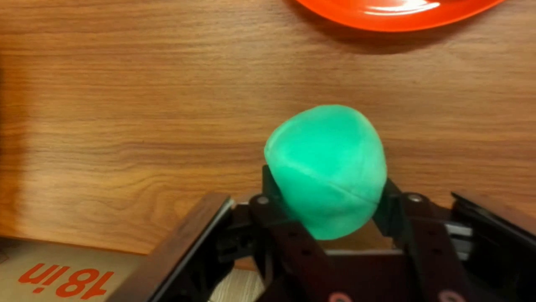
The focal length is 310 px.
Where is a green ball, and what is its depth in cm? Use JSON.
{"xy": [331, 142], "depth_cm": 13.8}
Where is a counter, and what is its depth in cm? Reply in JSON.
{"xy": [125, 105], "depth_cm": 22.6}
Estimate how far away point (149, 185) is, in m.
0.23
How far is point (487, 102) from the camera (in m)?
0.18
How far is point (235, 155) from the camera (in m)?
0.21
